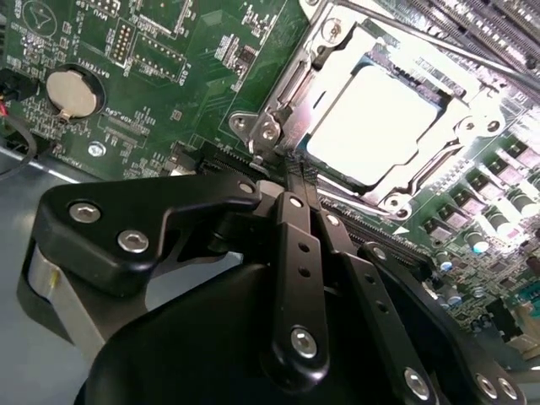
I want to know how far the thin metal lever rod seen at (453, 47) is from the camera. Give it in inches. approximately 4.9 in
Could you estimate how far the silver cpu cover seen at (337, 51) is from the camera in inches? approximately 4.8 in
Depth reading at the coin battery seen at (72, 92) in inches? approximately 5.3 in
